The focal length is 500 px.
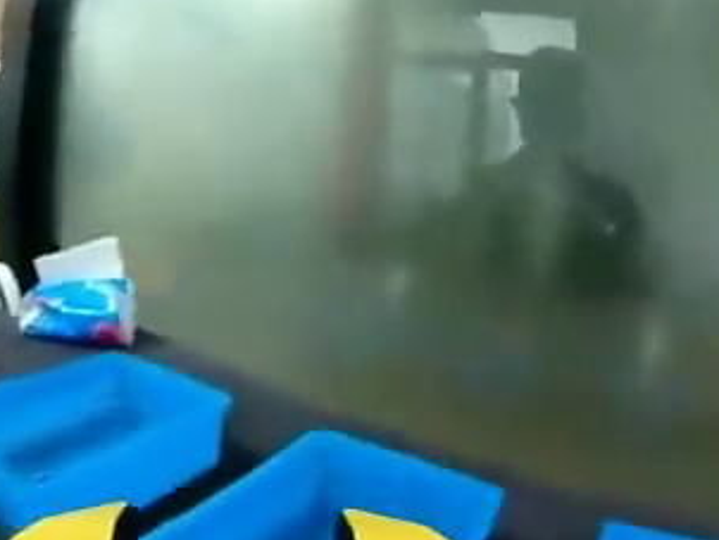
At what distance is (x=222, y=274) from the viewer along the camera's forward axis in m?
0.517

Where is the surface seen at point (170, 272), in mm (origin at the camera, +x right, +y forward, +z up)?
(-217, 551, -3)

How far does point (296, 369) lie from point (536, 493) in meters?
0.260

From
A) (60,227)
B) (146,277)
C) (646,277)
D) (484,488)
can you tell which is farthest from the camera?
(60,227)

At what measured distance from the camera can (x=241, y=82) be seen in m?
0.475

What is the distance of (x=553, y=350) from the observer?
378 mm

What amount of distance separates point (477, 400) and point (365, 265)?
15.2cm

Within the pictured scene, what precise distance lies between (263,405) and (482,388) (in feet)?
0.629

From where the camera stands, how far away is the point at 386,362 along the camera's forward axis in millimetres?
446

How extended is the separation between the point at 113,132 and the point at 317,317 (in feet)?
1.201

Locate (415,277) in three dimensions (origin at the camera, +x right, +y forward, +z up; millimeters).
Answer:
(48, 424, -6)

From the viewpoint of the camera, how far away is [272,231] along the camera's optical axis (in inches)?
18.99

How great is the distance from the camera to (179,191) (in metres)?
0.530

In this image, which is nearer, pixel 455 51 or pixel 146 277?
pixel 455 51

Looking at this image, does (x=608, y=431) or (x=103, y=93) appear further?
(x=103, y=93)

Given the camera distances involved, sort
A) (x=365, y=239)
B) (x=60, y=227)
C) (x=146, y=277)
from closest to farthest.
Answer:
(x=365, y=239)
(x=146, y=277)
(x=60, y=227)

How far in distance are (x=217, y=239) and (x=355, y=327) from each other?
0.178 meters

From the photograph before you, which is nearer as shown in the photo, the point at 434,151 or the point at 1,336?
the point at 434,151

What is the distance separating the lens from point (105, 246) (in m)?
0.497

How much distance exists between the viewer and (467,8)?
1.212 ft

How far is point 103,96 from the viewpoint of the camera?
22.62 inches

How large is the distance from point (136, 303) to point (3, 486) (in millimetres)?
422

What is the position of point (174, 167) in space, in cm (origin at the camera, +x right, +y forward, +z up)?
(-20.3, 53.0, 11.7)
